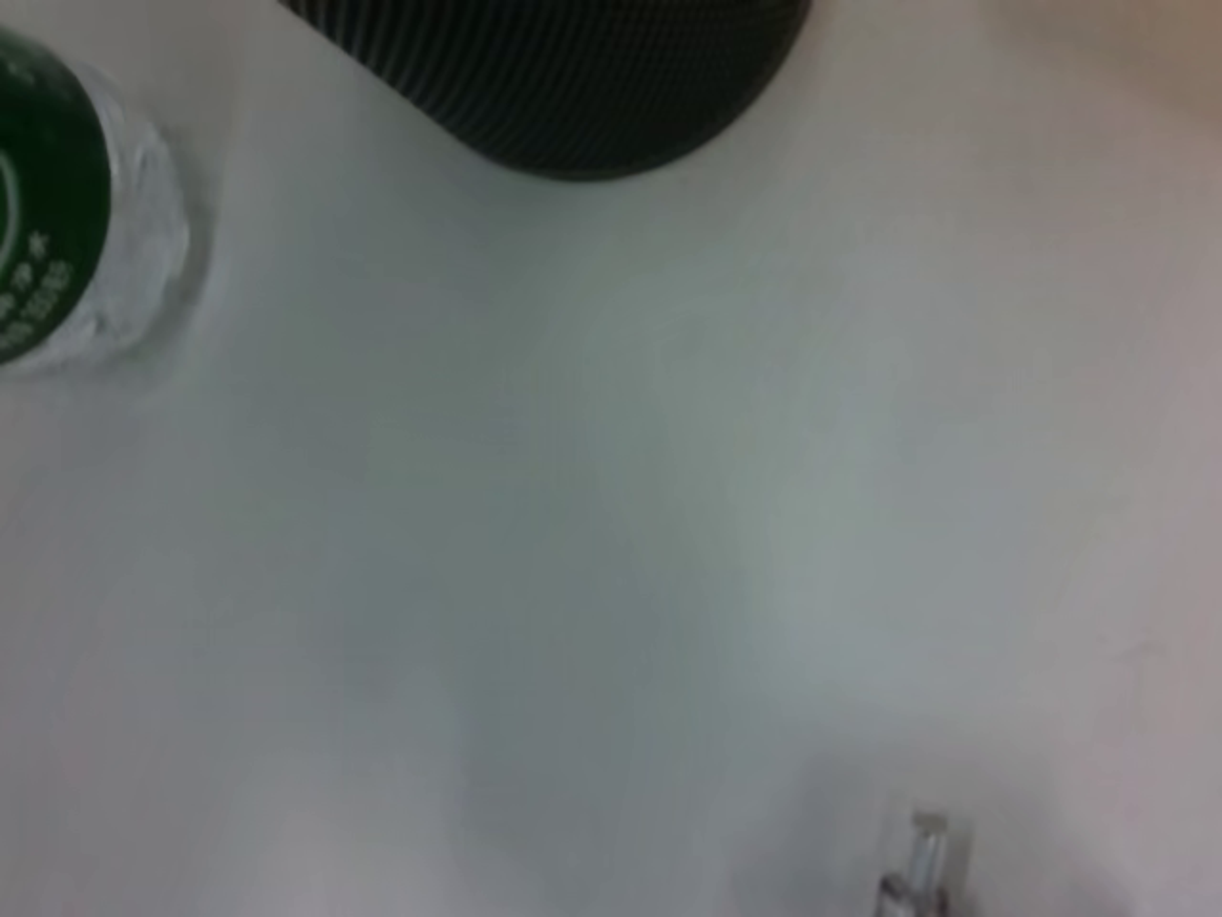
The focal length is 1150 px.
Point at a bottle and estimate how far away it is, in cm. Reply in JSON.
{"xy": [96, 234], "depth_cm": 18.7}
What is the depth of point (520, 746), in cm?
20.5
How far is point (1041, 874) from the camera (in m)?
0.185
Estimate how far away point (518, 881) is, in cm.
20.5
